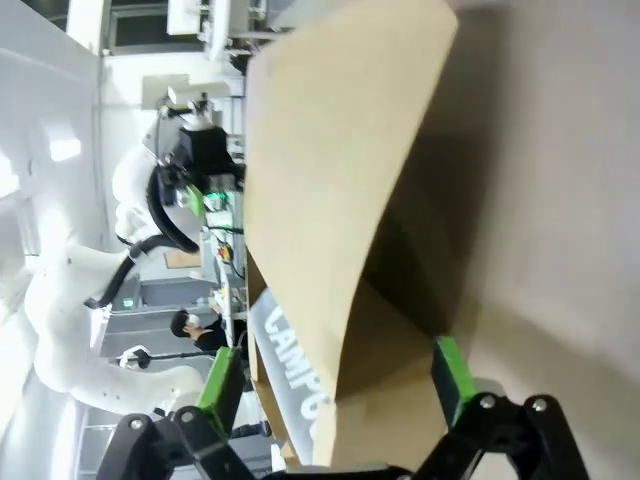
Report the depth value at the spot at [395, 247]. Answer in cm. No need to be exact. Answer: 27 centimeters
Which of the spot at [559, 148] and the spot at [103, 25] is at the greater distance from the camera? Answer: the spot at [103, 25]
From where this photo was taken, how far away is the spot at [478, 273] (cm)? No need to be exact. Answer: 19 centimeters
